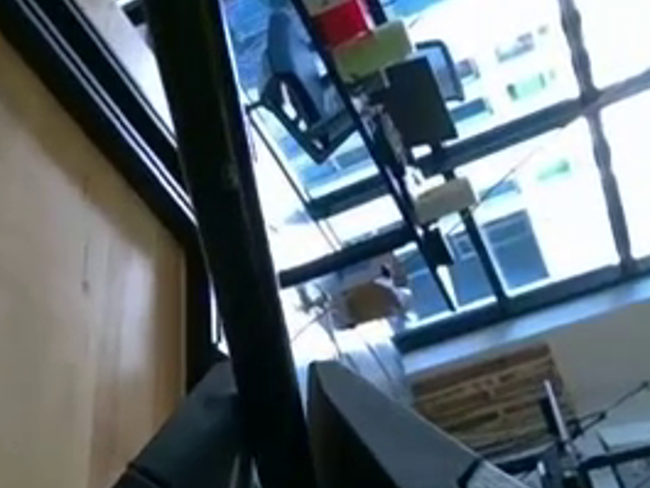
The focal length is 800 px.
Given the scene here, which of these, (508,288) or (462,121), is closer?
(462,121)

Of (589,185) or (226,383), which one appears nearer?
(226,383)

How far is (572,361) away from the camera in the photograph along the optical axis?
5245 mm

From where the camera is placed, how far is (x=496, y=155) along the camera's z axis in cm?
451.5

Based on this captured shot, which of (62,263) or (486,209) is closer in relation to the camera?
(62,263)

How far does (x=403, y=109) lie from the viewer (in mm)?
2736

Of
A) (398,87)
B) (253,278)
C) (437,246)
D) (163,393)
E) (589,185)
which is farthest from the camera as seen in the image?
(589,185)

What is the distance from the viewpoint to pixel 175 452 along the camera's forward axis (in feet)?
0.243

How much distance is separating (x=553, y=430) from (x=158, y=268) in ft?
10.933

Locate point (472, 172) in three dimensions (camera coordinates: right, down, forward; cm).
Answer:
(80.3, -39.5, 459.8)

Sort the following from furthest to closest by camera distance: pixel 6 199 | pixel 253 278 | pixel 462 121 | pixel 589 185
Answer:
pixel 589 185
pixel 462 121
pixel 6 199
pixel 253 278

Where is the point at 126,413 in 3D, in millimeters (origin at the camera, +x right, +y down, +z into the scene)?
(-108, 92, 422)

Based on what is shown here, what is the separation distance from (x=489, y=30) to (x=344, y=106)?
184.8 cm

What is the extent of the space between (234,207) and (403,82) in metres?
2.633

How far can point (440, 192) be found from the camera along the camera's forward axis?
2813 mm

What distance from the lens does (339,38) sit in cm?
220.9

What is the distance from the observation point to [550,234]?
495.5cm

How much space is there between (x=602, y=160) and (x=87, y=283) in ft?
14.551

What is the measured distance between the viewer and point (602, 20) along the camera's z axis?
3971mm

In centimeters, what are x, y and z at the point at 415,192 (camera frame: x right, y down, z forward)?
(31.4, -18.3, 291.5)

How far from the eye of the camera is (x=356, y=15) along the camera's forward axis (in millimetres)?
2171

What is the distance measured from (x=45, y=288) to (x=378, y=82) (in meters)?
2.142

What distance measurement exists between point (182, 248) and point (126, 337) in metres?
0.140
